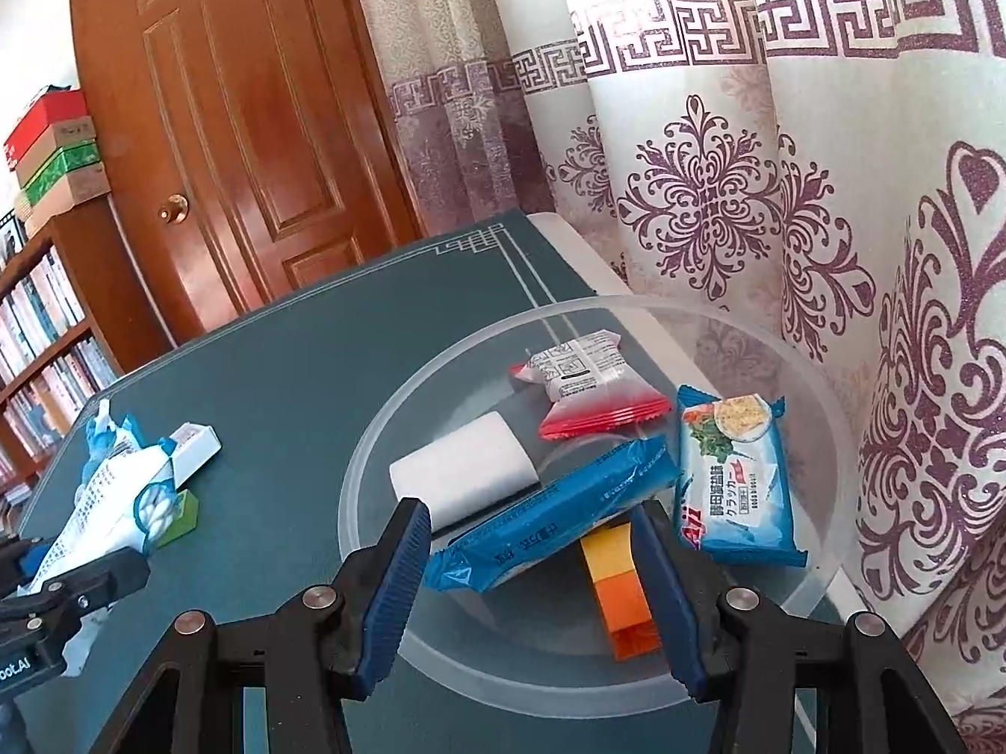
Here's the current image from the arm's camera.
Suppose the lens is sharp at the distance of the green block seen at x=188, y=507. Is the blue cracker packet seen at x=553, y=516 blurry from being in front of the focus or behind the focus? in front of the focus
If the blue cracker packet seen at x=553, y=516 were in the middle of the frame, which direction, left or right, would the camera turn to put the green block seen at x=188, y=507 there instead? left
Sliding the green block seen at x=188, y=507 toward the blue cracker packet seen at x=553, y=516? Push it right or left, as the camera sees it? right
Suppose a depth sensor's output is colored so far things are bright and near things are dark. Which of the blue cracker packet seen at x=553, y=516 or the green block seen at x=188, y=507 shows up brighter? the green block
